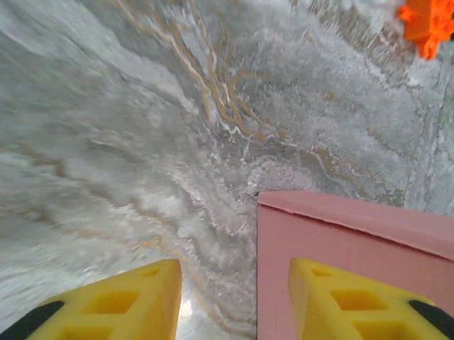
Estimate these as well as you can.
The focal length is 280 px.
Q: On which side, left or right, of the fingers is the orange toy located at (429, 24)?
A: Compared with the jaws, the orange toy located at (429, 24) is off to the right.
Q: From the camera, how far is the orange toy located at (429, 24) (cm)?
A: The orange toy located at (429, 24) has a depth from the camera of 20.5 centimetres.
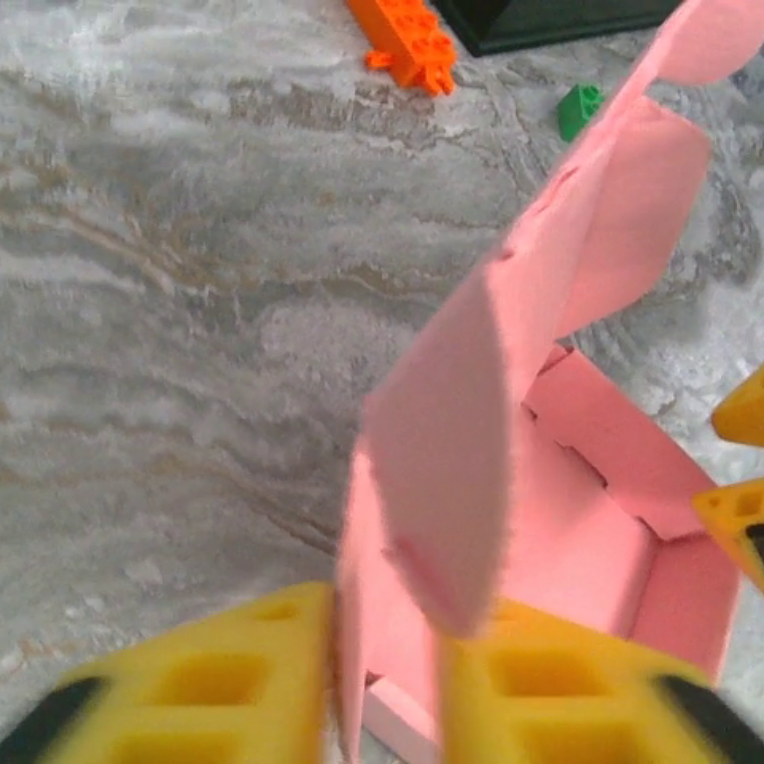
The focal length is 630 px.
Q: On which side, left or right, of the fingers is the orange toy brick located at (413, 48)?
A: Compared with the jaws, the orange toy brick located at (413, 48) is off to the right.
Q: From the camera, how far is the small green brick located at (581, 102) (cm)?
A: The small green brick located at (581, 102) has a depth from the camera of 37.8 centimetres.
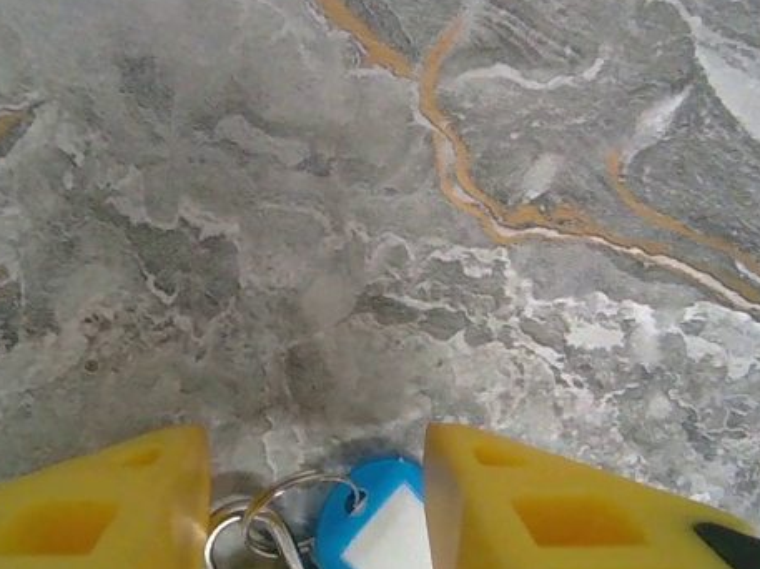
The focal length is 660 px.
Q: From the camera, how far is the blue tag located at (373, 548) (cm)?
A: The blue tag located at (373, 548) has a depth from the camera of 10.0 centimetres.
